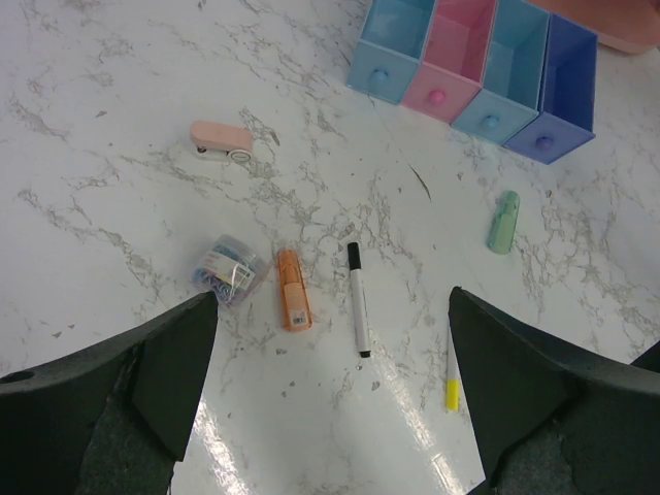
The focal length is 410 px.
Question: A gripper sweeps horizontally across the image from the right edge to the left edge. Which does it pass first, the green eraser at [500, 239] or the orange eraser at [296, 311]?
Answer: the green eraser

Question: Which way in the image would the orange eraser at [296, 311] need to slide to cover the green eraser at [500, 239], left or right?
Answer: right

